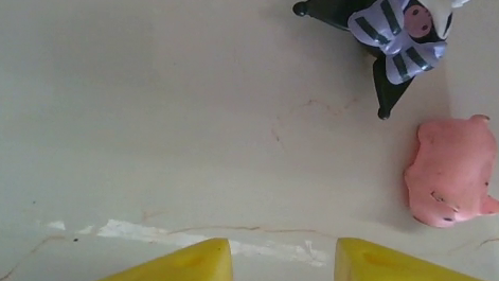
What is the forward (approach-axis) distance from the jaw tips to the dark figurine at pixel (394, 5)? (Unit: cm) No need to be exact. 5 cm.
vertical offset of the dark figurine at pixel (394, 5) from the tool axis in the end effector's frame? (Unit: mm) Up: 45 mm.
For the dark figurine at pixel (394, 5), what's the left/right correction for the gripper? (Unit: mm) Right: 33 mm.
